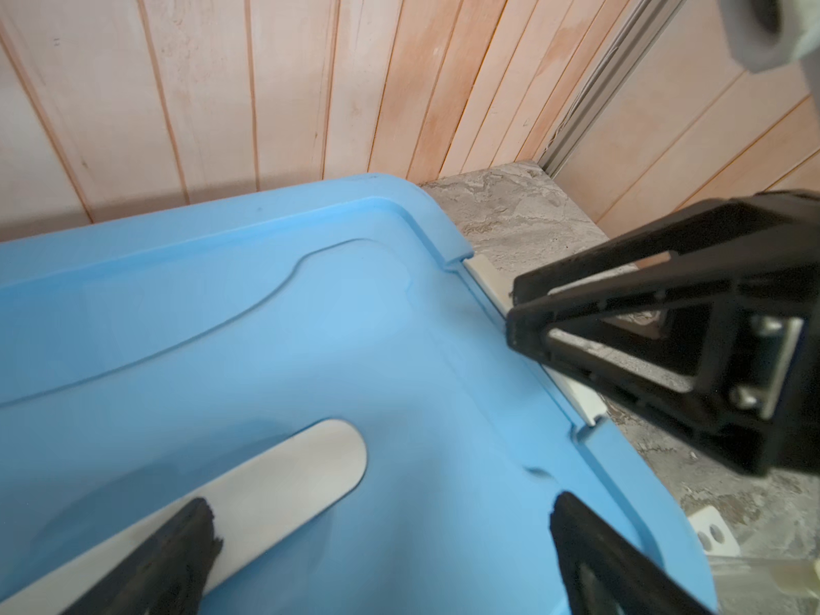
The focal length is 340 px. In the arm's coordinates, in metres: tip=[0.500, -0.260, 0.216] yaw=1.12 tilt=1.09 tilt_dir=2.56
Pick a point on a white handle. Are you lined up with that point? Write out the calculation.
White handle: pixel (292, 474)
Where the gripper would land if it went straight down: (361, 526)
Gap right in the picture ≈ -0.024 m
Gap up in the picture ≈ 0.013 m
Picture right, in the arm's axes = (cos(yaw), sin(yaw)) = (cos(1.12), sin(1.12)) = (0.436, 0.900)
Picture up, in the arm's axes = (-sin(yaw), cos(yaw)) = (-0.900, 0.436)
Move = gap right × picture right + gap up × picture up = -0.024 × (0.436, 0.900) + 0.013 × (-0.900, 0.436) = (-0.022, -0.016) m
Goal = tip + move = (0.500, -0.260) + (-0.022, -0.016) = (0.478, -0.276) m
Distance to move = √((-0.022)² + (-0.016)²) = 0.027 m
Lined up (within 0.02 m)? 0.027 ≥ 0.02, so no
